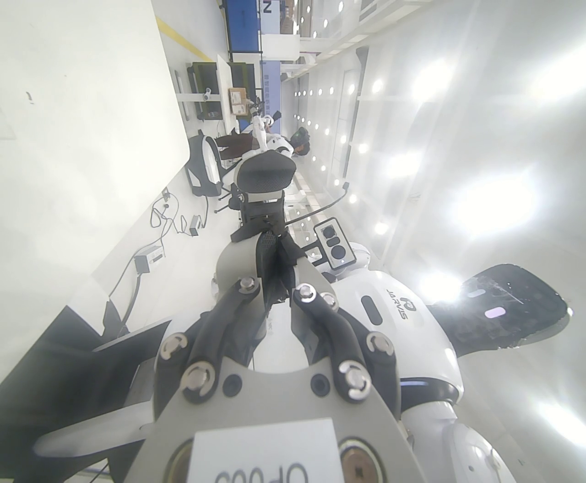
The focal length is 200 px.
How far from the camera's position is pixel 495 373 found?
2944 mm

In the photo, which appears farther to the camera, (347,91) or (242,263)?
(347,91)

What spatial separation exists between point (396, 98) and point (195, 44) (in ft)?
12.102

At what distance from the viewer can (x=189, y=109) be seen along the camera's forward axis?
2605 mm

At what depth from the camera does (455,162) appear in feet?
9.854

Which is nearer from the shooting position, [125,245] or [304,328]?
[304,328]

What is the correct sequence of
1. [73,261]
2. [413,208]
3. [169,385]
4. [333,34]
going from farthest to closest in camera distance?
[333,34], [413,208], [73,261], [169,385]

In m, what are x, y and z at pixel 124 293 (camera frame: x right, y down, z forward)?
(-0.895, 0.306, 1.160)

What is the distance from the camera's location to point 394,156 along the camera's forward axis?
4234 mm

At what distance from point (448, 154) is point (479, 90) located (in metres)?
0.779

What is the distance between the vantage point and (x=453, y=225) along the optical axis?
312.5 cm

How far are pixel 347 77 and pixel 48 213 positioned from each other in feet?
23.759

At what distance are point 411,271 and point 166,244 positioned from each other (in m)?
4.430

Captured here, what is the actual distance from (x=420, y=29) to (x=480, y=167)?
109.83 inches

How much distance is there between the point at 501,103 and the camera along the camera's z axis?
246.1cm

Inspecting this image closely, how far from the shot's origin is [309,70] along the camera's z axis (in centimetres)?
694.3

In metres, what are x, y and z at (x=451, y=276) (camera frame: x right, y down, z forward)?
(2.773, 0.597, 3.345)

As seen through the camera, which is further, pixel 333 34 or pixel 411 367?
pixel 333 34

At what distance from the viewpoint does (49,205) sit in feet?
0.670

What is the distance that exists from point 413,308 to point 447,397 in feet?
0.431

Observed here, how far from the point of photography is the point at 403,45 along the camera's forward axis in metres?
3.867

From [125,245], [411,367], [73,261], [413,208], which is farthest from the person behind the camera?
[413,208]

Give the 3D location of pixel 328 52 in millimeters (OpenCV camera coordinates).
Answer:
(1308, -5254, 5730)
